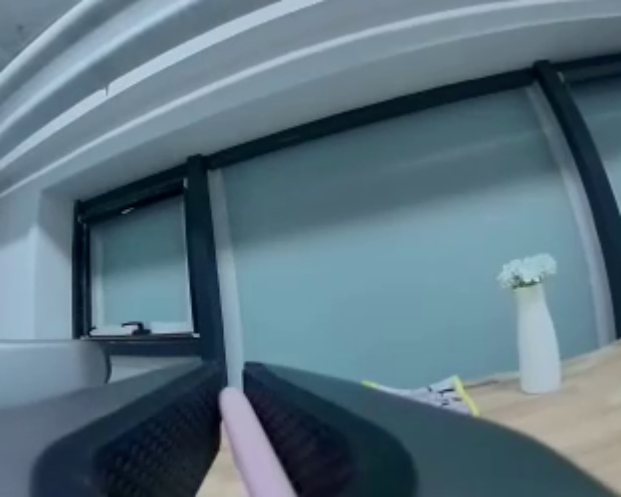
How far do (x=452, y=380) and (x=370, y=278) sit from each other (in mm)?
505

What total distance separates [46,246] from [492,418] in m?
1.881

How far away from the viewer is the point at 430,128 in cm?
117.3

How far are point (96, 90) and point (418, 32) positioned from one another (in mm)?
1233

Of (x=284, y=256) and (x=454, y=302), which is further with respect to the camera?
(x=284, y=256)

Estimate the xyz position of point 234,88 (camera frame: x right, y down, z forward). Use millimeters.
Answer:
(-268, -604, 1013)

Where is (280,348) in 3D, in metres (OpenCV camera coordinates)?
(-0.110, 0.399, 1.182)

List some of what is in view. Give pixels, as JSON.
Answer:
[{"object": "white vase", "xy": [534, 332]}, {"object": "straw", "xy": [264, 478]}]

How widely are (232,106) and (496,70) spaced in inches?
42.45

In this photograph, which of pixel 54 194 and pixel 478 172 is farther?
pixel 54 194

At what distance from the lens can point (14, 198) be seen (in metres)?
1.258

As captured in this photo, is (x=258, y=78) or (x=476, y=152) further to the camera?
(x=476, y=152)

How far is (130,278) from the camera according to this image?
136.1cm

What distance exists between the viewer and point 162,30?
0.761 m

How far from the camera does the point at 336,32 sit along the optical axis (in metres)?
0.957

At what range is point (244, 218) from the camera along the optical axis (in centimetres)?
128.9

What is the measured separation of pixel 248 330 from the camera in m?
1.218

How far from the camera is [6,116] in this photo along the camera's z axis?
3.060 feet
